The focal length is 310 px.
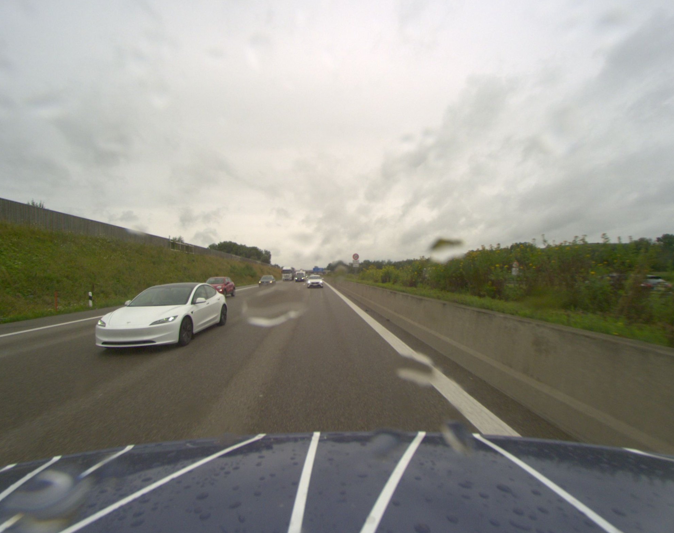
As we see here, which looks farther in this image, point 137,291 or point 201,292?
point 137,291

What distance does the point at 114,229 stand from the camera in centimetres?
3731

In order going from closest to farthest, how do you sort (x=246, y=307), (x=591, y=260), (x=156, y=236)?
(x=591, y=260) < (x=246, y=307) < (x=156, y=236)

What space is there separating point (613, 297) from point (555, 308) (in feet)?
2.96

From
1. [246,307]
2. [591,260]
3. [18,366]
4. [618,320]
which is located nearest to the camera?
[618,320]

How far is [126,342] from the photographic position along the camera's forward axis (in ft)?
19.9

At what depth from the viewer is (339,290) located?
29865mm

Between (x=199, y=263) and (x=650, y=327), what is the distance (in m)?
57.1

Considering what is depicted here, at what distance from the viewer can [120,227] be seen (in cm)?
3840

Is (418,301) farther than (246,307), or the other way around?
(246,307)

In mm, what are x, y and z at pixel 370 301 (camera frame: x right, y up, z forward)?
(1403, -1590, 13982)

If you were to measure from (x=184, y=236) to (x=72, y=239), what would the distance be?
33.1 meters

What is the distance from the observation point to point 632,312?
4237mm

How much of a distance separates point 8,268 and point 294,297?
1801 cm

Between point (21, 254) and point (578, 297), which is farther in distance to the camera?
point (21, 254)

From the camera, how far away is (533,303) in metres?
6.15

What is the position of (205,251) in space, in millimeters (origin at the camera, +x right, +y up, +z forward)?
(-30237, 3399, 68855)

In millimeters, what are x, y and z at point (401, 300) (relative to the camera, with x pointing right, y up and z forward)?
(1788, -967, 8927)

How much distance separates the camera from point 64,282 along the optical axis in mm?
20696

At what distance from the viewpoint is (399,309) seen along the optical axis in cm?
907

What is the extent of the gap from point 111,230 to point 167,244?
1424cm

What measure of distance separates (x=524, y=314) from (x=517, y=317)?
485 mm

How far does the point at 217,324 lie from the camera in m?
9.17
